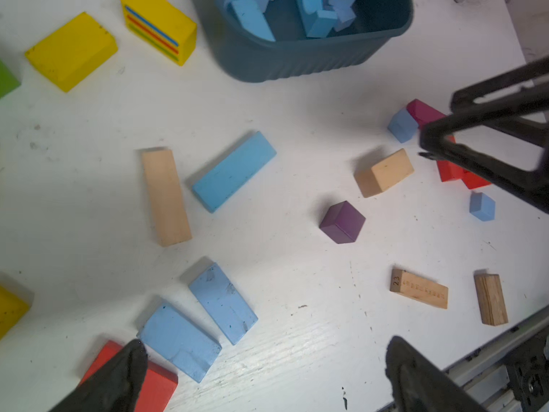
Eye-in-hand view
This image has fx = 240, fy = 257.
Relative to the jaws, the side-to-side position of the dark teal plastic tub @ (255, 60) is 0.4in to the left.
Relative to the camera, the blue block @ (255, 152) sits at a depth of 9.3in.
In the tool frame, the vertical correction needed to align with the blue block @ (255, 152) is 1.2in up.
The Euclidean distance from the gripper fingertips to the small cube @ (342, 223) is 6.6in.
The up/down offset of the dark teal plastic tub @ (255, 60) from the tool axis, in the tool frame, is 4.1in up.
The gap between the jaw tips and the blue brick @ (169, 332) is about 4.8in.
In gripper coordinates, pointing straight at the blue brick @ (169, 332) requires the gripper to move down.
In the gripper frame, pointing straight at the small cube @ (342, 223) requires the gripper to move down.
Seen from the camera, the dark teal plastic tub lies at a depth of 8.5in.
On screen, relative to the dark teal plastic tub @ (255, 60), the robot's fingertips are lower.
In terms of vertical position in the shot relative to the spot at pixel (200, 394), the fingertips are further up.
